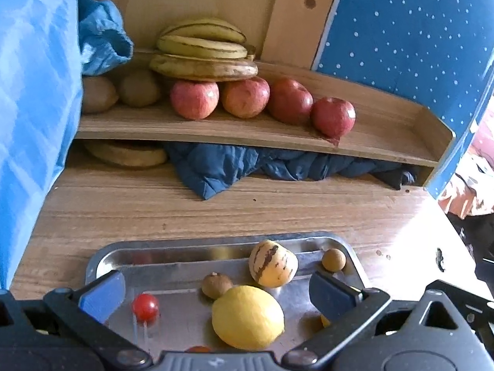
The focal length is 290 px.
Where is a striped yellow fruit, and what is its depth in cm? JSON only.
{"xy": [273, 266], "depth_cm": 27.2}
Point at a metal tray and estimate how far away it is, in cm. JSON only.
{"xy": [167, 269], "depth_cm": 29.4}
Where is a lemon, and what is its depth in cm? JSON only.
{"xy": [248, 318], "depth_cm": 22.7}
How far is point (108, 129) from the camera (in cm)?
33.4
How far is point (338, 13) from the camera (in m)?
0.35
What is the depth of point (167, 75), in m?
0.34
